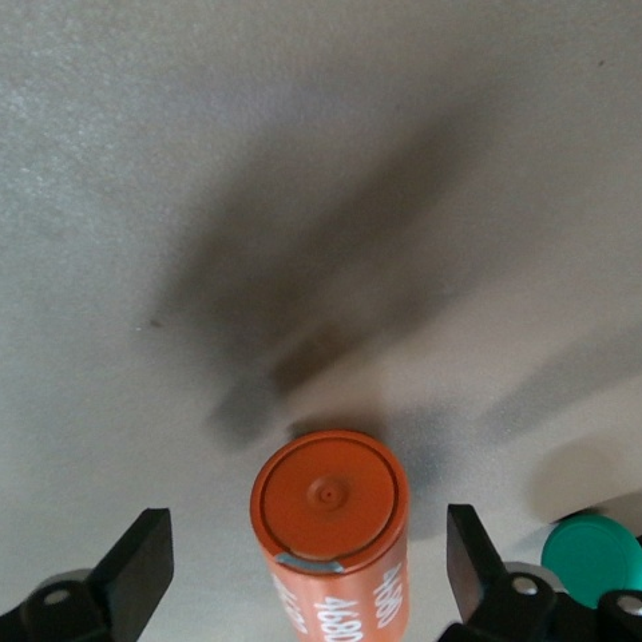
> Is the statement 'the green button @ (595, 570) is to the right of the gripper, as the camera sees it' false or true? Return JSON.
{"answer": "true"}
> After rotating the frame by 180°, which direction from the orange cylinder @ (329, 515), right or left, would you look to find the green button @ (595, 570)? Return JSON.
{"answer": "left"}
